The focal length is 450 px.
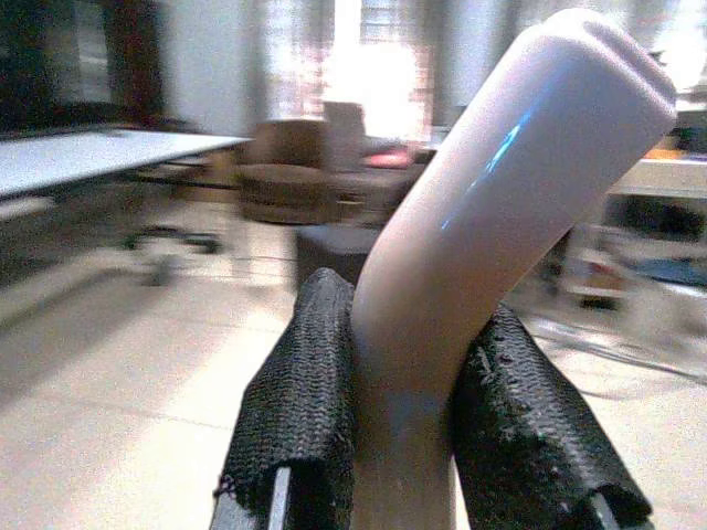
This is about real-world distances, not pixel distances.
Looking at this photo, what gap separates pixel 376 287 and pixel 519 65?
39mm

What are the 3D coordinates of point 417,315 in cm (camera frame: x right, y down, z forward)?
(0.9, 0.8, 6.8)

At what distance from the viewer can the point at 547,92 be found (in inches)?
2.45

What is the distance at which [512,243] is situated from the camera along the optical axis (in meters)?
0.065

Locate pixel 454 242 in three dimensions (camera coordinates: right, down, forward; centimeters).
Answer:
(1.5, -0.3, 6.5)

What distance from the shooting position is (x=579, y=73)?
0.061m

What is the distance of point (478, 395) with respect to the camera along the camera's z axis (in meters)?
0.064

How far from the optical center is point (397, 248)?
2.74 inches

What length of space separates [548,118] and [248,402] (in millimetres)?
57

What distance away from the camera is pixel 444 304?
0.066m

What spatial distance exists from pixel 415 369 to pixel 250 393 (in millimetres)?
25

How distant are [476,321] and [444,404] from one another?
1.5 centimetres

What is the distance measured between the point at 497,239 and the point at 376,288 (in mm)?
20

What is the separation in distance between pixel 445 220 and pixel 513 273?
0.013m

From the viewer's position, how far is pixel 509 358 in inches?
2.58

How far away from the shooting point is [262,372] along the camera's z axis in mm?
66

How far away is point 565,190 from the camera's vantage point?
0.064 metres

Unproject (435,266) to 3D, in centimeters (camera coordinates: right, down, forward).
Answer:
(1.2, 0.1, 6.6)
